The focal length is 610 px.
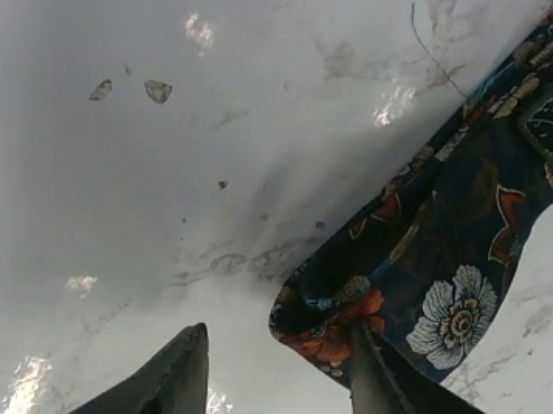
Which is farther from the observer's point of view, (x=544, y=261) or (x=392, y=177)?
(x=544, y=261)

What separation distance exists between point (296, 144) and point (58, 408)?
0.312 ft

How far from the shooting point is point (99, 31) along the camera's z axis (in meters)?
0.121

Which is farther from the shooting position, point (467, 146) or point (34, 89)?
point (467, 146)

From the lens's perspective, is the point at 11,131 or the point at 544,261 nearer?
the point at 11,131

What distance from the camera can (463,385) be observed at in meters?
0.221

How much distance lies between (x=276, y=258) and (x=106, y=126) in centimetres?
5.7

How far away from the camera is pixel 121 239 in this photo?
14.4 centimetres

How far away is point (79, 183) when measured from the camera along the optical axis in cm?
13.4

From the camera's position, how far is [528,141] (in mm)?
151

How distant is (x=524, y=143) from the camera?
0.506 ft

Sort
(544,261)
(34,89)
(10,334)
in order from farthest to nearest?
(544,261)
(10,334)
(34,89)

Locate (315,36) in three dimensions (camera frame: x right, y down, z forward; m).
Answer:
(0.009, -0.037, 0.137)

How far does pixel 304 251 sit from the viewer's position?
165mm

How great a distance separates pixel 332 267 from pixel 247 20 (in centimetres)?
6.2

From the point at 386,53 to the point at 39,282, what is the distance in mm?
97

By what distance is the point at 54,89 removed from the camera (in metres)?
0.123

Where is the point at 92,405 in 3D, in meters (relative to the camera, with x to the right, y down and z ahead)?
(-0.029, 0.031, 0.093)

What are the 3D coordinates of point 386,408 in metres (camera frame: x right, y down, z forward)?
(0.018, 0.032, 0.094)

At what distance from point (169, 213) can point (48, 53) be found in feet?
0.144

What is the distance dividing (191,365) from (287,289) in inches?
1.71

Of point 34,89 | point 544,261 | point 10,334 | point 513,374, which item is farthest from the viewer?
point 513,374

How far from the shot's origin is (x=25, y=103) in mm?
122
